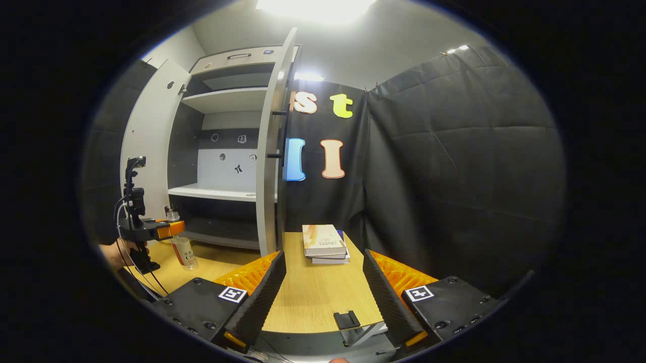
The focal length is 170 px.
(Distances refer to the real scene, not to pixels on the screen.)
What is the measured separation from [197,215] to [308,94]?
127.0 cm

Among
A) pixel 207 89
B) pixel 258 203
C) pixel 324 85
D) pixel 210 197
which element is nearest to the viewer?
pixel 258 203

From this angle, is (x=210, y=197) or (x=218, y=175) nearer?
(x=210, y=197)

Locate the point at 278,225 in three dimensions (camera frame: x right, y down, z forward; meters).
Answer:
(-0.165, 0.168, 0.562)

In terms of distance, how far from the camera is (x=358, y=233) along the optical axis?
128.9 centimetres

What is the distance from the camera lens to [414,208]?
0.825m

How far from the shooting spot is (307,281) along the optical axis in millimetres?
559

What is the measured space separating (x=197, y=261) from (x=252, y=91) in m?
0.884

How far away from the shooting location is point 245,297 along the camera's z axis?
6.4 centimetres

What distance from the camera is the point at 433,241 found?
668 millimetres

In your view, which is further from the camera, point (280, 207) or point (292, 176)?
point (292, 176)

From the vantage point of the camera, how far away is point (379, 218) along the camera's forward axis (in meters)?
1.093

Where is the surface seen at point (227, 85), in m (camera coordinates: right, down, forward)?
(-0.541, -0.638, 0.621)

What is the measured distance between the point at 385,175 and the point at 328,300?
0.933 metres

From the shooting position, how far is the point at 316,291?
0.497 metres

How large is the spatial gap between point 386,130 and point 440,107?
48.9 cm

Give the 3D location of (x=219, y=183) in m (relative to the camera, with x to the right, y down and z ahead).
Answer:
(-0.575, -0.009, 0.766)

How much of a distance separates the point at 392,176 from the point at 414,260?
25.23 inches

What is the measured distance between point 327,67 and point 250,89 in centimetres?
127.3

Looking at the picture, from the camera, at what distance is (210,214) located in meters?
0.727

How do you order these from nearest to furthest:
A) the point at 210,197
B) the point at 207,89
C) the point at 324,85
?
the point at 210,197 → the point at 207,89 → the point at 324,85

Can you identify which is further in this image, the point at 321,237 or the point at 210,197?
the point at 321,237

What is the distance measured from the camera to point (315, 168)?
3.744ft
